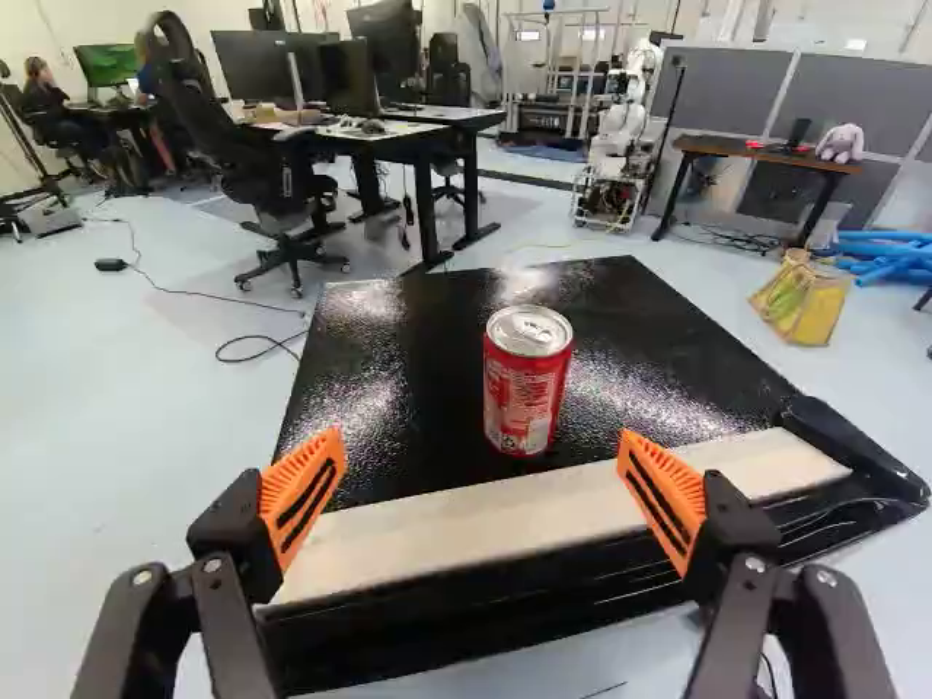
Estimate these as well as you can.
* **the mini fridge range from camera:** 37.7cm
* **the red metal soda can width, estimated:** 5.4cm
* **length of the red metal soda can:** 11.1cm
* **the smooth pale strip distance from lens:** 23.3cm
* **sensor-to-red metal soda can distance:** 21.9cm
